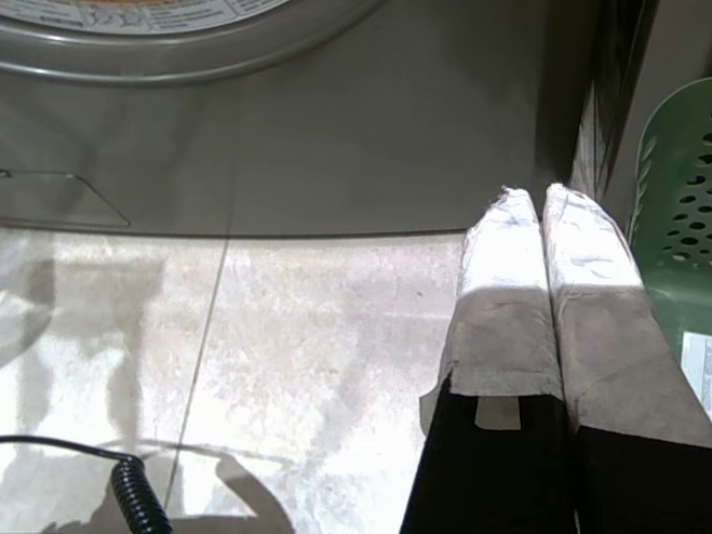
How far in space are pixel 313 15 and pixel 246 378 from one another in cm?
41.2

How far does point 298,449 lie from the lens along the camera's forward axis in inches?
29.00

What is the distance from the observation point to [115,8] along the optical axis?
53.9 centimetres

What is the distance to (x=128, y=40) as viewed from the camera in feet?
1.838

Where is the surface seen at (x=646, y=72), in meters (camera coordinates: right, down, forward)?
(0.218, -0.146, 0.490)

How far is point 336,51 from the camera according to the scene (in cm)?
51.6

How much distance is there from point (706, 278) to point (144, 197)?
59.2 centimetres

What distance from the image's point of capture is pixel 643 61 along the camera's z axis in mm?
482

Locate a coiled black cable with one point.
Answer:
(145, 517)

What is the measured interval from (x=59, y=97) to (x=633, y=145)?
1.567 ft

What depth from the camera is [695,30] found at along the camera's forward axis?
0.426 m

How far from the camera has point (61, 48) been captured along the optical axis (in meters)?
0.570

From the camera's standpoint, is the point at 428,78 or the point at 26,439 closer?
the point at 428,78

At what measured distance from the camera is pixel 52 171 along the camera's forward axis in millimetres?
736

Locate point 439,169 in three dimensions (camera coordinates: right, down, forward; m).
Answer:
(0.081, -0.094, 0.663)

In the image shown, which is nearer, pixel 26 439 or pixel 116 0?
pixel 116 0

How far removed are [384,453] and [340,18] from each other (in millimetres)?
429
